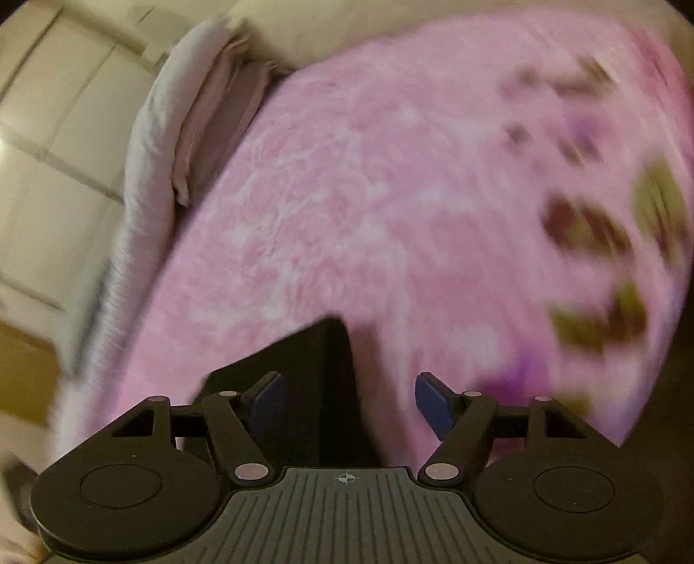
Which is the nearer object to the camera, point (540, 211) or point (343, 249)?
point (540, 211)

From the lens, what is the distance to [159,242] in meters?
0.650

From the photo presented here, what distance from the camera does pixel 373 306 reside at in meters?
0.249

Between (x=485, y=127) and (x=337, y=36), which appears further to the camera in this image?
(x=337, y=36)

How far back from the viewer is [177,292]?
556mm

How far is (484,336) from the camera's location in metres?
0.179

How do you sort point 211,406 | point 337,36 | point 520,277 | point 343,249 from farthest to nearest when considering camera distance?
point 337,36 > point 343,249 > point 520,277 > point 211,406

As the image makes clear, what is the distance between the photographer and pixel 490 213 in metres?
0.205

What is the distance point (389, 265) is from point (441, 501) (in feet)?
0.703

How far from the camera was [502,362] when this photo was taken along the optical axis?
0.541 ft

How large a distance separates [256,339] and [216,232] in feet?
0.875

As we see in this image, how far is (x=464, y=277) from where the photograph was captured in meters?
0.204

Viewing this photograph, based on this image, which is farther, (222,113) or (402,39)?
(222,113)

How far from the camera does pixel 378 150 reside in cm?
31.2

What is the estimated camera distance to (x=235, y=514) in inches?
1.78

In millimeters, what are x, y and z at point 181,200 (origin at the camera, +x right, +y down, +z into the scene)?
(-366, -225, 644)

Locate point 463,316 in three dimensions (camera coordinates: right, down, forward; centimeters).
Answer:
(7.5, 1.0, 19.5)

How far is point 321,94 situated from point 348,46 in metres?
0.140

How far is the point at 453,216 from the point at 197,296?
1.339 ft

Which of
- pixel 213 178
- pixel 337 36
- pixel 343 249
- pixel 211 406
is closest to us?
pixel 211 406

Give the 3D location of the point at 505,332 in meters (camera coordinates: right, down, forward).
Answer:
(0.094, 0.019, 0.171)

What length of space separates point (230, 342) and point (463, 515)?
359mm

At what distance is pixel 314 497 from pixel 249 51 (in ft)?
2.712
